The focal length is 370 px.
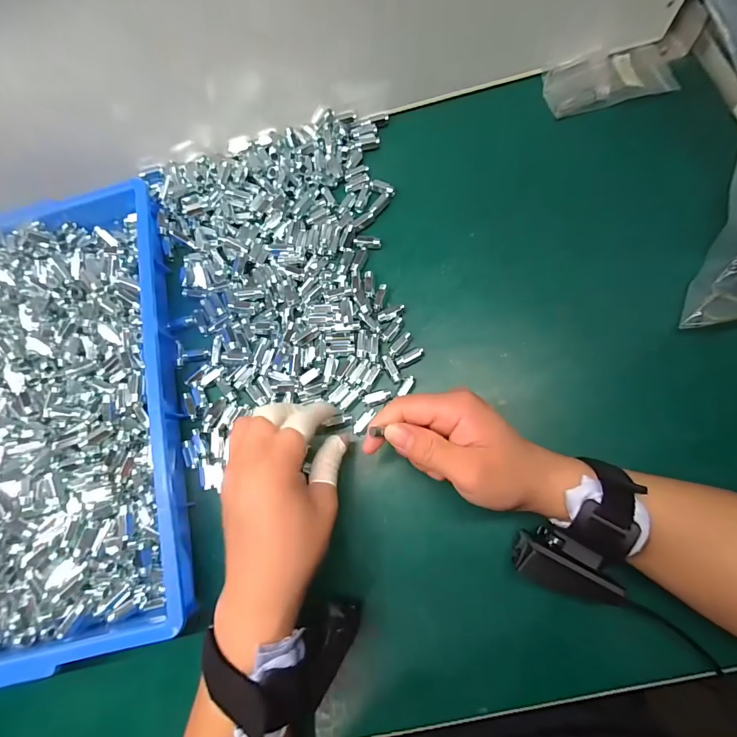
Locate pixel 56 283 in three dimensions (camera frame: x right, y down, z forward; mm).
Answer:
(-317, -86, 376)

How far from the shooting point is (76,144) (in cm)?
124.0

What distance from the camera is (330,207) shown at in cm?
39.5

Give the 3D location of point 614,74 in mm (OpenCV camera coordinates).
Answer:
(262, -312, 392)

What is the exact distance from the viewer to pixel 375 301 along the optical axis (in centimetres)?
36.2

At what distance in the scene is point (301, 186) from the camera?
1.314 feet

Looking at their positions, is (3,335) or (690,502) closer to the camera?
(690,502)

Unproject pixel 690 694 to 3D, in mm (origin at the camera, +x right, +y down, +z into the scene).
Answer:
(261, 264, 299)

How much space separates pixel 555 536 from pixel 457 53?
0.51 meters

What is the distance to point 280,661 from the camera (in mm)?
220

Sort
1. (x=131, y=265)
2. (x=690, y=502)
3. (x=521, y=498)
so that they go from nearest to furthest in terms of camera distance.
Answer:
(x=521, y=498) → (x=690, y=502) → (x=131, y=265)

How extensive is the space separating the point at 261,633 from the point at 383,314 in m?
0.26

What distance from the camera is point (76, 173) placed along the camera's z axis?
51.89 inches

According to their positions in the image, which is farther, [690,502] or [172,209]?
[172,209]

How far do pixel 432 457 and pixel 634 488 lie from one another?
13.0cm

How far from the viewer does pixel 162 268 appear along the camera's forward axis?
1.281 ft

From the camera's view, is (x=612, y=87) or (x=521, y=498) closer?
(x=521, y=498)

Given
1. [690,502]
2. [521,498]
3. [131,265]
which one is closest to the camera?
[521,498]

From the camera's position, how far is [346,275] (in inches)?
14.72

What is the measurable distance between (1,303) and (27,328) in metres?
0.04

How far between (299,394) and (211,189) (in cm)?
25.5

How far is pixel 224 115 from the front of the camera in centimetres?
41.1

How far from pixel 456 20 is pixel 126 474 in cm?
58.9
